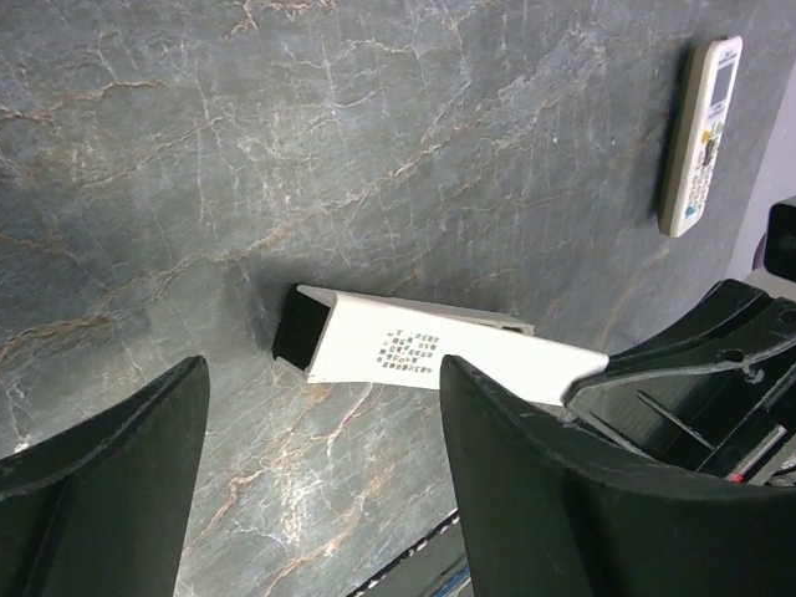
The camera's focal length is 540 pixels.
(1) Please find the distance between the remote control at (714, 61) and the gripper's fingertips. Give it in centimetres. Roughly is fine.
Solution: 35 centimeters
